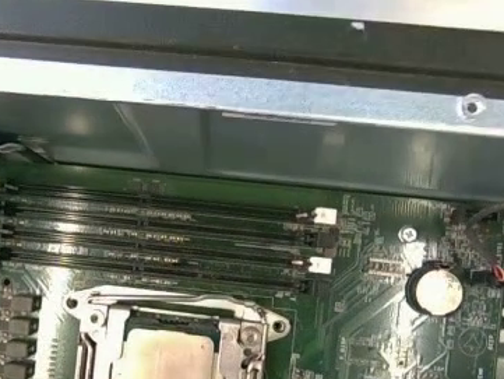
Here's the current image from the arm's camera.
If the wrist camera rolled 180 degrees about its lens axis, on which side of the coin battery at column 432, row 290 would the cpu appear, left or right? right
Turn this picture upside down. Is the coin battery at column 432, row 290 then on the left or right of the cpu? left
